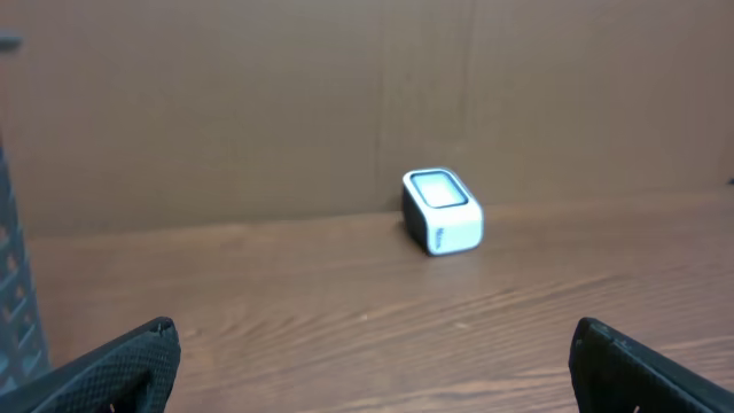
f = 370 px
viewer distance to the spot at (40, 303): 42.4 centimetres
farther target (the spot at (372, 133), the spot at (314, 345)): The spot at (372, 133)
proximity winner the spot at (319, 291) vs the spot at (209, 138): The spot at (319, 291)
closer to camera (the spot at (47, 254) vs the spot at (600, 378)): The spot at (600, 378)
